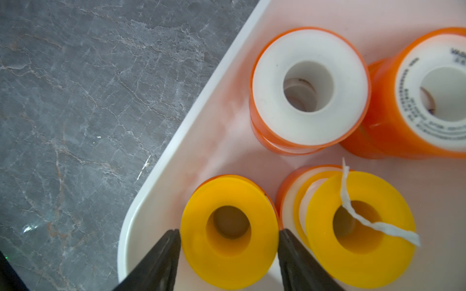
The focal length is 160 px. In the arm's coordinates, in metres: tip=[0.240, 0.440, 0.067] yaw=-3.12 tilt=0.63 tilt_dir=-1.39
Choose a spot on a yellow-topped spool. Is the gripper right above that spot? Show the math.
Yellow-topped spool: at (228, 259)
Spot straight below the gripper: (235, 214)
Error right in the picture ≈ 0.001 m
Error up in the picture ≈ -0.011 m
Picture right, in the arm's axes = (cos(yaw), sin(yaw)) = (cos(-3.12), sin(-3.12)) = (-1.000, -0.022)
Picture up, in the arm's axes = (-sin(yaw), cos(yaw)) = (0.022, -1.000)
Move = error right * picture right + error up * picture up = 0.001 * (-1.000, -0.022) + (-0.011) * (0.022, -1.000) = (-0.001, 0.011) m
New position = tip + move = (0.240, 0.440) + (-0.001, 0.011) = (0.239, 0.451) m
Distance to move = sqrt((-0.001)^2 + 0.011^2) = 0.011 m
Lined up (within 0.02 m)? 0.011 < 0.02, so yes
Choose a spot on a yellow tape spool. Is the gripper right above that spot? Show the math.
Yellow tape spool: at (364, 258)
Spot straight below the gripper: (235, 214)
Error right in the picture ≈ 0.075 m
Error up in the picture ≈ -0.008 m
Picture right, in the arm's axes = (cos(yaw), sin(yaw)) = (cos(-3.12), sin(-3.12)) = (-1.000, -0.022)
Picture up, in the arm's axes = (-sin(yaw), cos(yaw)) = (0.022, -1.000)
Move = error right * picture right + error up * picture up = 0.075 * (-1.000, -0.022) + (-0.008) * (0.022, -1.000) = (-0.075, 0.006) m
New position = tip + move = (0.240, 0.440) + (-0.075, 0.006) = (0.165, 0.446) m
Distance to move = sqrt((-0.075)^2 + 0.006^2) = 0.075 m
Lined up (within 0.02 m)? 0.075 >= 0.02, so no
